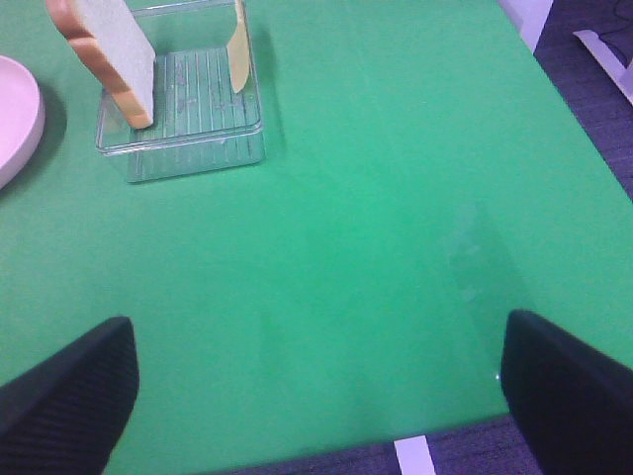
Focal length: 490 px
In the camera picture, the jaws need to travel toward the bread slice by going up.
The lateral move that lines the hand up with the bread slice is 6.4 inches to the left.
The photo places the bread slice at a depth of 15.4 inches.
